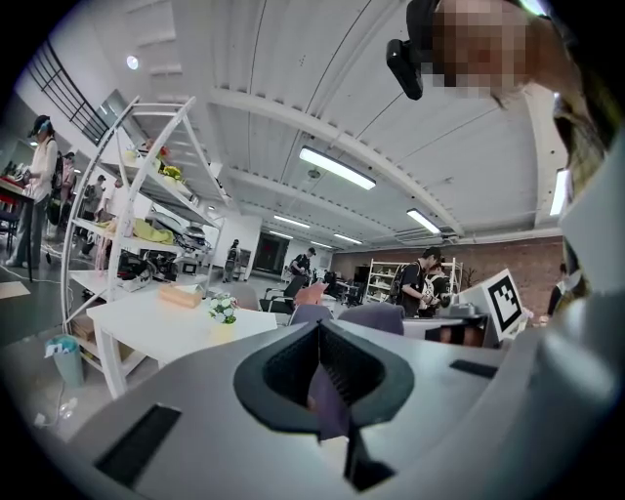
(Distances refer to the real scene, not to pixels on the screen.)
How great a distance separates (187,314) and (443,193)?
3.68 metres

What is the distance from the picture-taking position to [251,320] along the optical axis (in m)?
0.77

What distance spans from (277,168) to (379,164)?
1.98 m

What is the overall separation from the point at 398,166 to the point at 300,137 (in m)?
1.59

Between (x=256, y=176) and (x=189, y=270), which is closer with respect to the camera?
(x=189, y=270)

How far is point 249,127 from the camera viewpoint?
178.4 cm

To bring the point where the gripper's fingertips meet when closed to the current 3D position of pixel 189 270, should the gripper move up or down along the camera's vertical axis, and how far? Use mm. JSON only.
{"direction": "down", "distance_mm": 279}

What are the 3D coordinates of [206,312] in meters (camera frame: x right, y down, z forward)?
(-0.596, 0.354, 0.663)

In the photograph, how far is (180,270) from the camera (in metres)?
1.63

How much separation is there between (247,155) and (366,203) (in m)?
2.83

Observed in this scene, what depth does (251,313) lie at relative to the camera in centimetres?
86.3

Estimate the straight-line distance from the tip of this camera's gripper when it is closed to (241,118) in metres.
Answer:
2.71

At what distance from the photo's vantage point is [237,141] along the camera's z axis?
209.3 cm

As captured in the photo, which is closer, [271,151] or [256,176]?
[271,151]

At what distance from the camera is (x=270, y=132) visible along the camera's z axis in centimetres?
186.9

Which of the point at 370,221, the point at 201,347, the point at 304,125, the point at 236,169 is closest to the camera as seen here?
the point at 201,347

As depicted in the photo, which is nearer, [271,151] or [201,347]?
[201,347]

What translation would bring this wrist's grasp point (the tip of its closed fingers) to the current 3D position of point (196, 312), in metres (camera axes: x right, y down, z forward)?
(-0.633, 0.287, 0.507)

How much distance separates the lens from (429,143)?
53.89 inches

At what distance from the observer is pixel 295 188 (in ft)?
11.22

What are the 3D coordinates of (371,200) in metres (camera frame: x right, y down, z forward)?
(1.289, -1.101, 3.181)

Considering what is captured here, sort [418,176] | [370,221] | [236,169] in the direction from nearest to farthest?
[418,176]
[236,169]
[370,221]

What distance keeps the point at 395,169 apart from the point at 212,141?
2907mm

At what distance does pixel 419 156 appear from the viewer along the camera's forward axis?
1642mm

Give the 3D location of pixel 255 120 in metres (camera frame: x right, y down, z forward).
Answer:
(-0.871, -1.858, 1.652)

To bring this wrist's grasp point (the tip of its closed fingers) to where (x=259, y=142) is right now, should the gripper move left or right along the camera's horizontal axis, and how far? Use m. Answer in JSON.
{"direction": "left", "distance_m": 0.961}

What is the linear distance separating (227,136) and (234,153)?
0.49 meters
